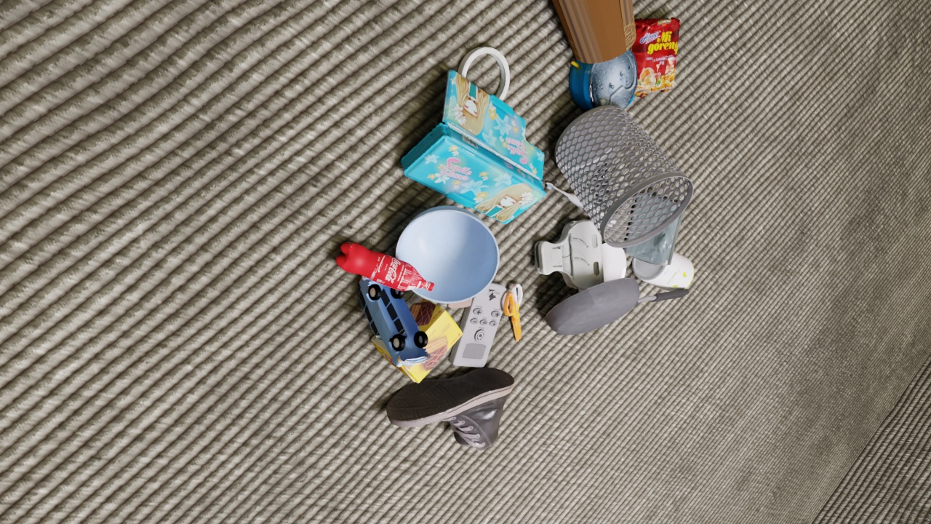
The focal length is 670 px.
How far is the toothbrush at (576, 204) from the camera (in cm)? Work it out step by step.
Opposite edges: (544, 183), (600, 222)
Actual size parallel to the image plane ≈ 12.1 cm
Size in pixels = √((600 − 544)² + (222 − 183)²) = 68 px
Distance from the camera = focal length × actual size / size in pixels = 670 × 12.1 / 68 = 119.2 cm
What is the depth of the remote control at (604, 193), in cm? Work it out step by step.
Opposite edges: (602, 164), (601, 224)
Actual size parallel to the image plane ≈ 11.0 cm
Size in pixels = √((602 − 601)² + (224 − 164)²) = 60 px
Distance from the camera = focal length × actual size / size in pixels = 670 × 11.0 / 60 = 122.8 cm
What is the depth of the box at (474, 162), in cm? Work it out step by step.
Opposite edges: (430, 130), (546, 194)
Actual size parallel to the image plane ≈ 19.6 cm
Size in pixels = √((546 − 430)² + (194 − 130)²) = 132 px
Distance from the camera = focal length × actual size / size in pixels = 670 × 19.6 / 132 = 99.5 cm
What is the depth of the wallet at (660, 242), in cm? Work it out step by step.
Opposite edges: (625, 253), (680, 218)
Actual size parallel to the image plane ≈ 12.6 cm
Size in pixels = √((680 − 625)² + (253 − 218)²) = 65 px
Distance from the camera = focal length × actual size / size in pixels = 670 × 12.6 / 65 = 129.9 cm
